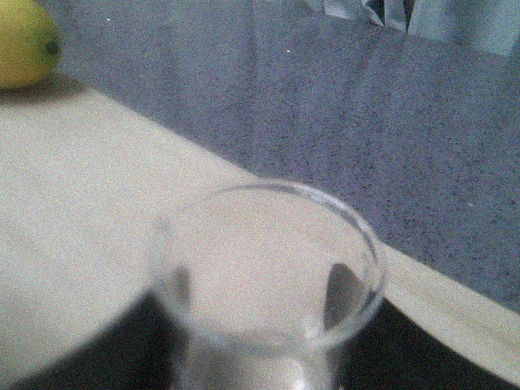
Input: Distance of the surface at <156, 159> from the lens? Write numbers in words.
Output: twenty-one centimetres
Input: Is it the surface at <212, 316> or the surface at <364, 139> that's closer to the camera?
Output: the surface at <212, 316>
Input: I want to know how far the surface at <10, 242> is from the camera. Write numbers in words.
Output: sixteen centimetres
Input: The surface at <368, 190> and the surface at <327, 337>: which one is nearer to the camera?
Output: the surface at <327, 337>
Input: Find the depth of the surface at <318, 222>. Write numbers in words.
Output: twelve centimetres
